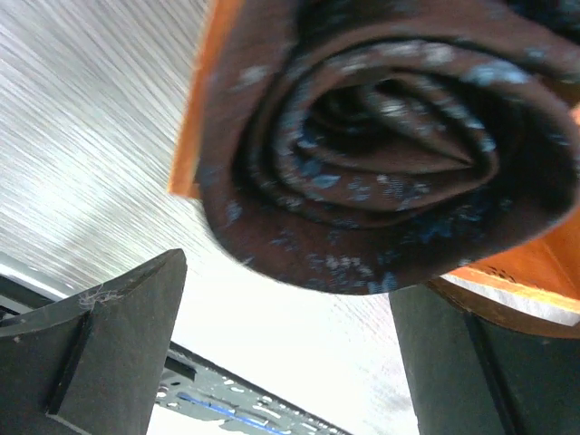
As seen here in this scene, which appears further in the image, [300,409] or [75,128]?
[300,409]

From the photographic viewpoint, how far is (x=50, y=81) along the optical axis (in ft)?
0.422

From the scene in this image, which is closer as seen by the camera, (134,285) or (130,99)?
(134,285)

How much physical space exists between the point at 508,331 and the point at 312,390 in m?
0.313

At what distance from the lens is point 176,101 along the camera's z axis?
0.134 metres

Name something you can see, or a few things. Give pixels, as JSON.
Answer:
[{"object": "rolled dark cloth", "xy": [362, 154]}]

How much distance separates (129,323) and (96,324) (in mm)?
18

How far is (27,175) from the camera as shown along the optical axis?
0.522 feet

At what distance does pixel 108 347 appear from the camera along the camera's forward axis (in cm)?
8.5

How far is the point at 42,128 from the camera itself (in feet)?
0.467

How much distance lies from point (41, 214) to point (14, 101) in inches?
2.48

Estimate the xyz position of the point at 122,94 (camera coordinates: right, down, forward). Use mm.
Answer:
(-63, -47, 132)

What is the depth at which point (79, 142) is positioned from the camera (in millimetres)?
147

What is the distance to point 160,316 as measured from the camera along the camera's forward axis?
12.1 centimetres

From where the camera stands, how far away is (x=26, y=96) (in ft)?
0.435

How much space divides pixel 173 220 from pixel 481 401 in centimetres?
14.9

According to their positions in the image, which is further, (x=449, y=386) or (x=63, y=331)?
(x=449, y=386)

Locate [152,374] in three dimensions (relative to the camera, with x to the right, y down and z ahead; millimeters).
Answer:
(-45, 51, 115)
